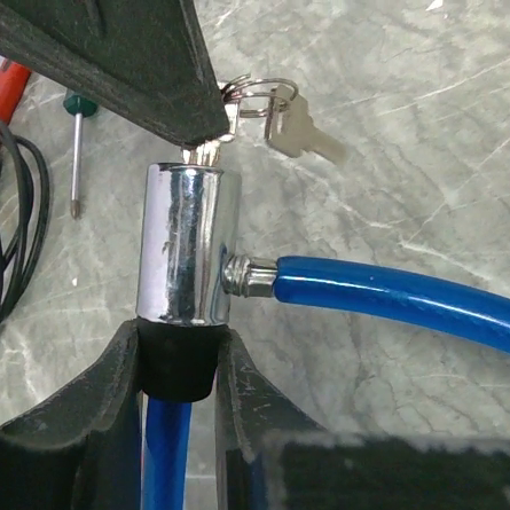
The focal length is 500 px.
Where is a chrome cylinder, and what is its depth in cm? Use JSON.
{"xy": [193, 191], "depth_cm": 11.8}
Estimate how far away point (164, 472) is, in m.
0.129
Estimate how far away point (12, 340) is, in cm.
31.1
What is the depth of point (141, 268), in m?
0.127
